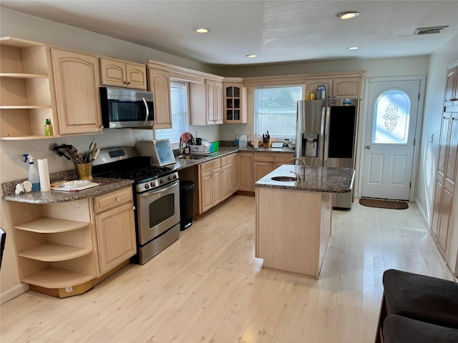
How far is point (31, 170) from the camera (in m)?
2.602
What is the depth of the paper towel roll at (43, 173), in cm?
258.0
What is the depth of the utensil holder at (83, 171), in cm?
295.1
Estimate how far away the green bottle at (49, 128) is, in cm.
254.9
